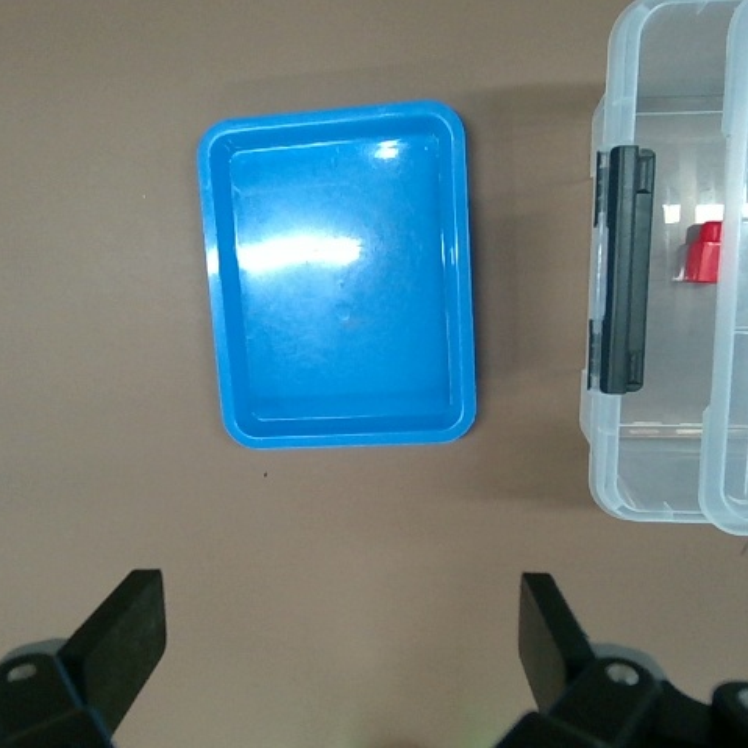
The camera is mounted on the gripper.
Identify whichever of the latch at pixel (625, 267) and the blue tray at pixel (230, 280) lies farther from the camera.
The blue tray
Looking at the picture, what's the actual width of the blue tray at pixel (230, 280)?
About 26.6 cm
